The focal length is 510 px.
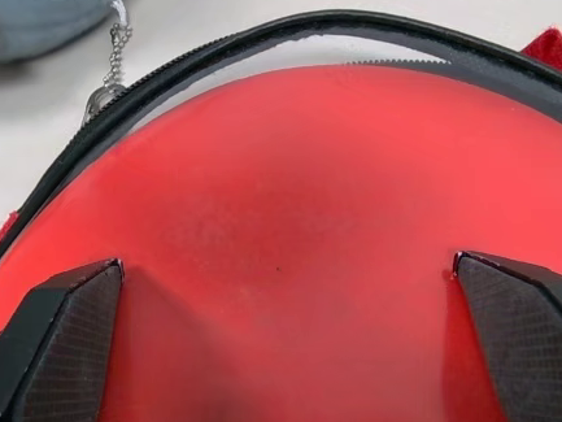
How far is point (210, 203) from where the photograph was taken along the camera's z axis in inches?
4.39

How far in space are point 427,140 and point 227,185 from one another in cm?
4.8

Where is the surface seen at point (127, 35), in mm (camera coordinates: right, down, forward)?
(-53, -61, 175)

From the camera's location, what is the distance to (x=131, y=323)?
98 mm

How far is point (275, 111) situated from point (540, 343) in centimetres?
7.3

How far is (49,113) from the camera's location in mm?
158

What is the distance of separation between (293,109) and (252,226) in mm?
31

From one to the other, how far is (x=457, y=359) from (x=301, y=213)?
0.042m

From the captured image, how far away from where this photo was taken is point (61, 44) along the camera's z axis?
0.569ft

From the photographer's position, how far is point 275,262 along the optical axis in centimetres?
10.7

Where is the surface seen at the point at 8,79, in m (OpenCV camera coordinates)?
(-0.092, -0.044, 0.165)

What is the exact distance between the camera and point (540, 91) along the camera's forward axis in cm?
14.4

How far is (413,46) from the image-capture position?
0.505 feet

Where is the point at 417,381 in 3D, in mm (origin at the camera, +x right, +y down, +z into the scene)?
(25, 31, 96)

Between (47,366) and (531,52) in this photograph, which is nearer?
(47,366)

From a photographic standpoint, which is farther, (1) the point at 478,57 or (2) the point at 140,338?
(1) the point at 478,57

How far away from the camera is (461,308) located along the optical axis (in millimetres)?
103

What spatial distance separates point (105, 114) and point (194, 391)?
0.082 metres

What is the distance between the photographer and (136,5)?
0.184 m

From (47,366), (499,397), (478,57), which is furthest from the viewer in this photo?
(478,57)

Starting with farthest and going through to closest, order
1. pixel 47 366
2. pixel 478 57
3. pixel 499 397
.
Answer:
pixel 478 57, pixel 499 397, pixel 47 366

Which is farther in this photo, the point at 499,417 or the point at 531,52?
the point at 531,52

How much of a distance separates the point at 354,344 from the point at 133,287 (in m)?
0.046
